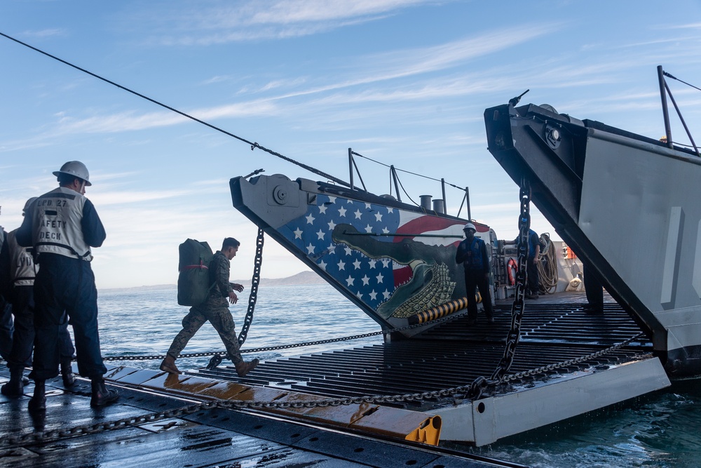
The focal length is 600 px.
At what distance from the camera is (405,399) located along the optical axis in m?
4.28

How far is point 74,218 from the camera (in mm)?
4160

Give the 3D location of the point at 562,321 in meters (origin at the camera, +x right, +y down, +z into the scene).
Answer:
(2.97, 1.22, 8.41)

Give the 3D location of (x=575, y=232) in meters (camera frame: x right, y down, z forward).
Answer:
(2.10, -0.01, 5.60)

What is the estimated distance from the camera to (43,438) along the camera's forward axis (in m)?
3.12

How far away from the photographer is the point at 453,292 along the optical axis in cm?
971

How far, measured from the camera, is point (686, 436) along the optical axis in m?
4.96

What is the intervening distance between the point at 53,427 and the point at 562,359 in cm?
470

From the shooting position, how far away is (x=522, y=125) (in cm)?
517

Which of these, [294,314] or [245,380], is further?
[294,314]

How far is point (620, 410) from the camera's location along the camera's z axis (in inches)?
225

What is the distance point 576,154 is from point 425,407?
2.82 meters

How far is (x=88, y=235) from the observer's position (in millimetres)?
4188

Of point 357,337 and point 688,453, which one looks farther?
point 357,337

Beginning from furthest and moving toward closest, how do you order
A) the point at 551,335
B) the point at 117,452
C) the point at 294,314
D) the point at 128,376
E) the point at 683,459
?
the point at 294,314, the point at 551,335, the point at 128,376, the point at 683,459, the point at 117,452

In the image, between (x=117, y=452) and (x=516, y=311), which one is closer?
(x=117, y=452)

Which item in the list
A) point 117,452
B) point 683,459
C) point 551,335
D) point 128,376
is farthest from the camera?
point 551,335

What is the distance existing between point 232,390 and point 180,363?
6.52 m

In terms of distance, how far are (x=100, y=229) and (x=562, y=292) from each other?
1157 centimetres

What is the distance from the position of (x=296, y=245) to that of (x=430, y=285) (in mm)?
2557

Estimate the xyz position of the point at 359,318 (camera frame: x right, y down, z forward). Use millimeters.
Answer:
(361, 3461, 24703)

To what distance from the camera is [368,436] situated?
3.16 m

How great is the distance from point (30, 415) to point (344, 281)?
188 inches
